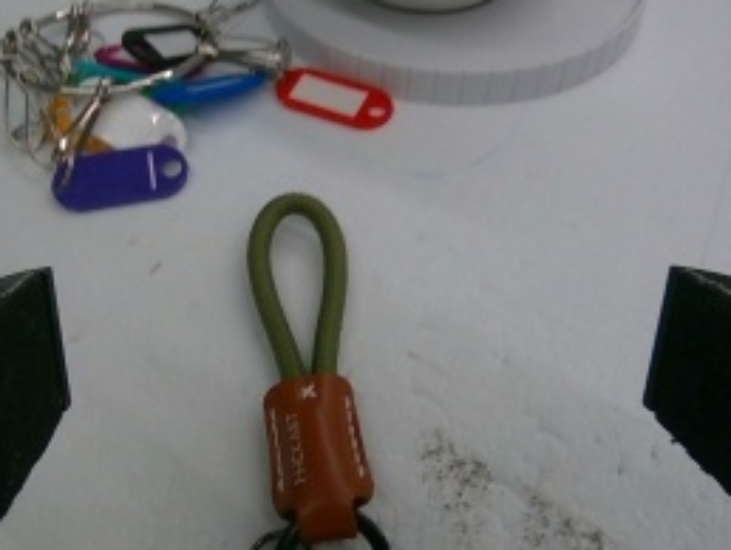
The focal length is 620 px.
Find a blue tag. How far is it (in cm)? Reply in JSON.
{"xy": [131, 174], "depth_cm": 21.5}
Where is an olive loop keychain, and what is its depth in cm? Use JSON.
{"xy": [313, 423], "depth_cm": 15.1}
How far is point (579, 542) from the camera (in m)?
0.144
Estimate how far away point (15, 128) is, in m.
0.241
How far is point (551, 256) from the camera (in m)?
0.194
